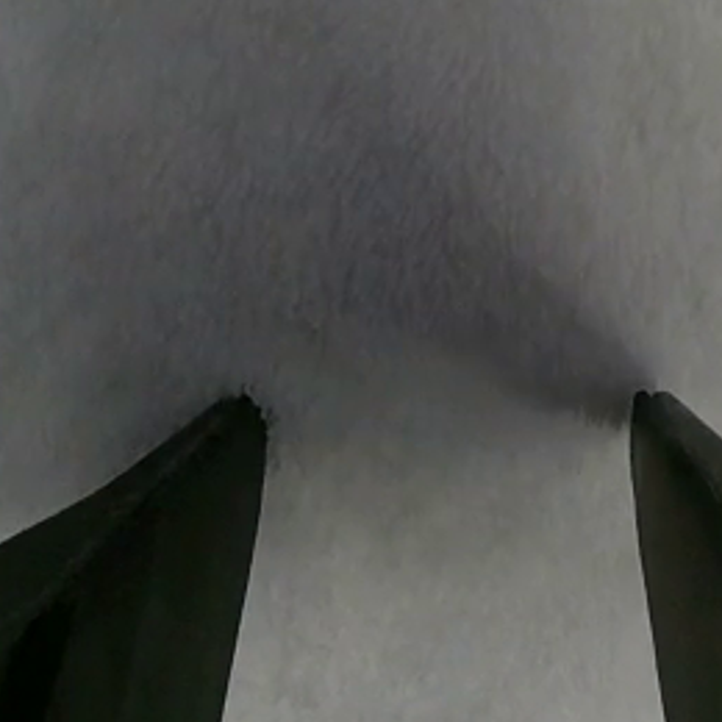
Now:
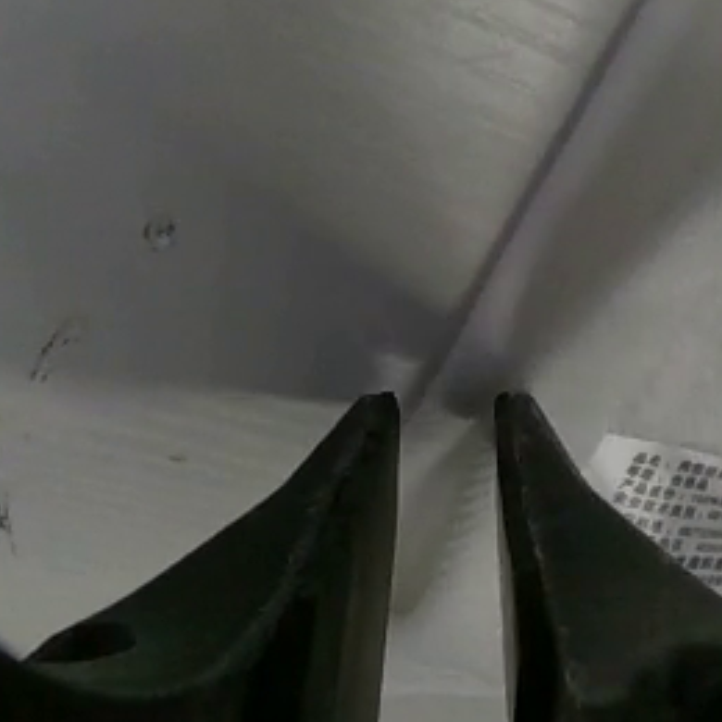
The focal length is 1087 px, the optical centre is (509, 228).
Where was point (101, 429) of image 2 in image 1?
hidden
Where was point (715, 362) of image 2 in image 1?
hidden
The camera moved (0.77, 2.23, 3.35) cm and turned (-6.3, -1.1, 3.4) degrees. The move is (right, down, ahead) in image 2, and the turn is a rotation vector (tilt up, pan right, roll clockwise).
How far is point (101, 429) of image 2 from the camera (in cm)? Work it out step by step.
Match in image 1: hidden, so can't triangulate
Depth by eye ≈ 14.5 cm
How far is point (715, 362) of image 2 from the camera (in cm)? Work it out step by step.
Match in image 1: hidden, so can't triangulate
Depth by eye ≈ 16.3 cm
